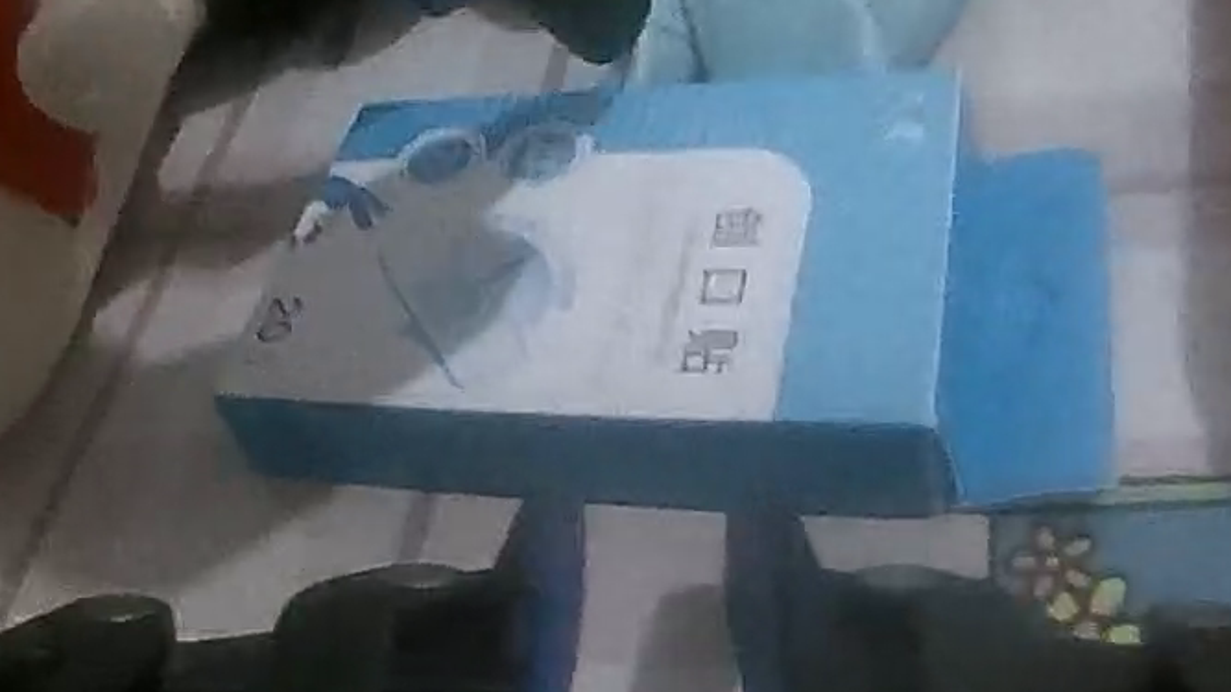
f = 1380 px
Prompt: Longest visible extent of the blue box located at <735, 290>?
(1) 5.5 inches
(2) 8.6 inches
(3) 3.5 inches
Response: (1)

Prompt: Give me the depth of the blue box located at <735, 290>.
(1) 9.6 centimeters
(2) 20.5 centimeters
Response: (2)

